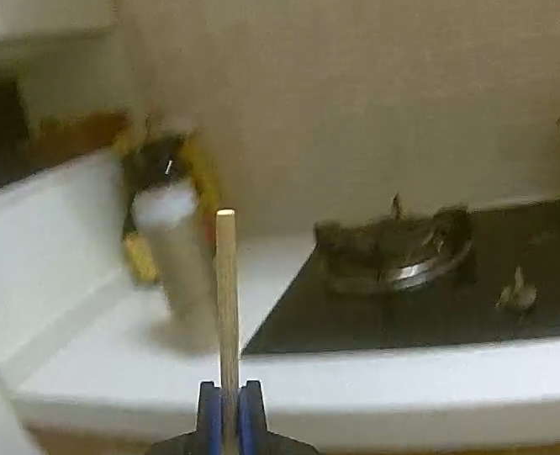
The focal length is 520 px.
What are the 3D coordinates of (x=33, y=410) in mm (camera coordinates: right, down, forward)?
(-333, 244, 614)

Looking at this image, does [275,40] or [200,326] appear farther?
[275,40]

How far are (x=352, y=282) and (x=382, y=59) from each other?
0.447 meters

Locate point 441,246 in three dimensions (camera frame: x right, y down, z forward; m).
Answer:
(0.221, 0.022, 0.686)

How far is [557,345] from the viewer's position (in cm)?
43.2

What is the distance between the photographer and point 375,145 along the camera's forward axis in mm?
955

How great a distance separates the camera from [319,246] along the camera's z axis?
768 millimetres

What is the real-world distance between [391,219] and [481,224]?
14.8 centimetres

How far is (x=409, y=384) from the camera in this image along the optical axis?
449 mm

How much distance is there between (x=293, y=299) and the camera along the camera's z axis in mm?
685

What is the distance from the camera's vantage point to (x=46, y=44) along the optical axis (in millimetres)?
912

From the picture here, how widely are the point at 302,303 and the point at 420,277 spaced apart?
15.6cm

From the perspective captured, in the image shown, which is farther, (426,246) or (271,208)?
(271,208)

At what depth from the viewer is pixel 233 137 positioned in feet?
3.406

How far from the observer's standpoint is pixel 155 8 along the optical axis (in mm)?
989

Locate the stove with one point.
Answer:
(536, 277)

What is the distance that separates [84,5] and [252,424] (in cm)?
102.3

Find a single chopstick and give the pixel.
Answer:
(226, 310)

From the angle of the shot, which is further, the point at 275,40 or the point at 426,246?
the point at 275,40
